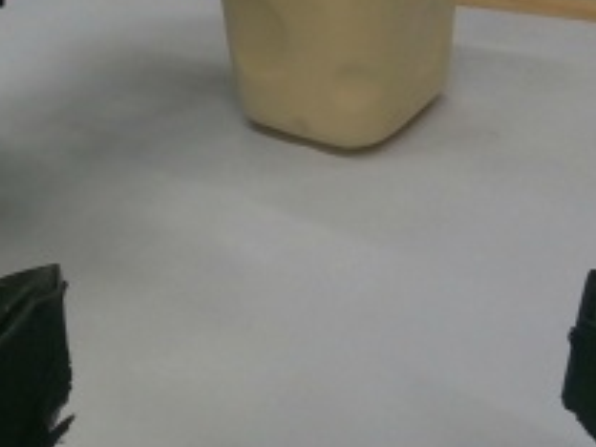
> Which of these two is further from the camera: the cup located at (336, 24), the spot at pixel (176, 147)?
The spot at pixel (176, 147).
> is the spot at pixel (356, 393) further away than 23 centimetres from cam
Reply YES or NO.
NO.
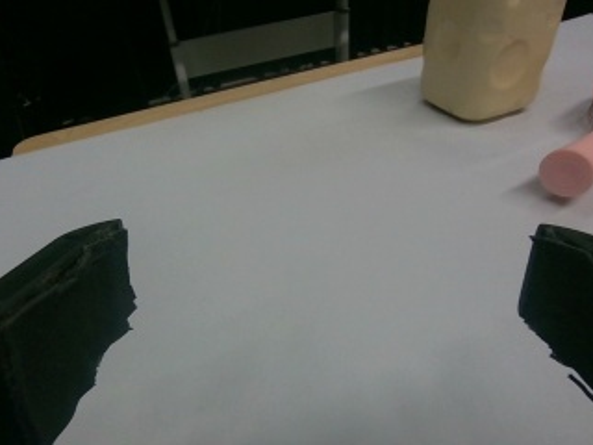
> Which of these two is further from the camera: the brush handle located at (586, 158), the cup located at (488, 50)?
The cup.
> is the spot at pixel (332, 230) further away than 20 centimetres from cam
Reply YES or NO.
YES.
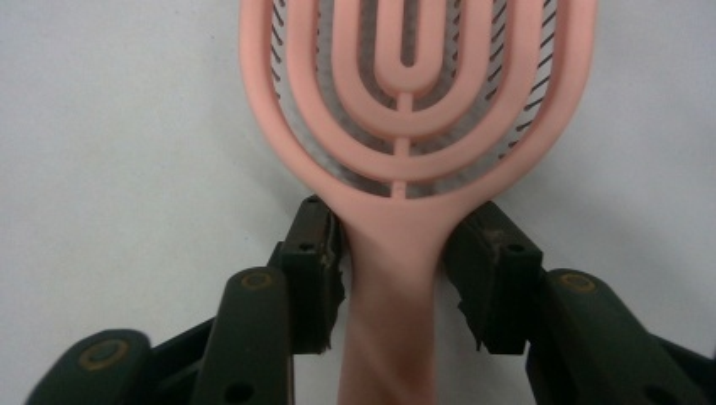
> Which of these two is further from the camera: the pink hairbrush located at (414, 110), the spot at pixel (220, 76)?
The spot at pixel (220, 76).
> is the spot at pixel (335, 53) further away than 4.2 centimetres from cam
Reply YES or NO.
YES.
